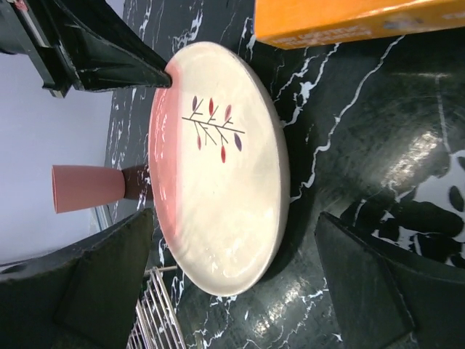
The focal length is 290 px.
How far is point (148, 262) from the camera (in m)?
0.421
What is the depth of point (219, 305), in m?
0.264
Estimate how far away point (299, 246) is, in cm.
17.9
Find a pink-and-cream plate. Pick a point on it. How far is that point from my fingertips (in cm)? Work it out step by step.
Where the fingertips would meet: at (231, 214), depth ≈ 14.9 cm
Pink-and-cream plate: at (219, 163), depth ≈ 23.2 cm
Forward = object depth - fingertip depth = 23.2 - 14.9 = 8.3 cm
Right of the fingertips ≈ -1.1 cm
Down from the fingertips ≈ -3.1 cm
Distance = sqrt(forward^2 + right^2 + down^2) = sqrt(8.3^2 + (-1.1)^2 + (-3.1)^2) = 8.9 cm
